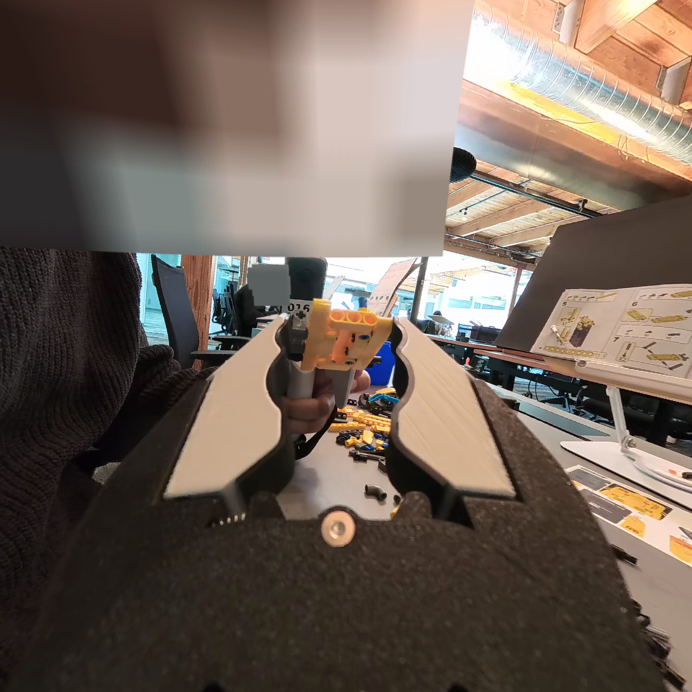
<question>Say which is nearer to the lens: the point at (495, 23) or the point at (599, 55).</question>
<answer>the point at (495, 23)</answer>
<question>Kindly provide the distance between the point at (495, 23) and the point at (433, 355).</question>
<answer>about 2677 mm</answer>
<question>When you look at this photo, can you tell me which of the two, the point at (535, 677) or the point at (522, 60), is positioned farther away from the camera that took it?</question>
<answer>the point at (522, 60)</answer>
<question>is the point at (14, 399) more distant from the lens than the point at (449, 587)
(Y/N)</question>
<answer>Y</answer>
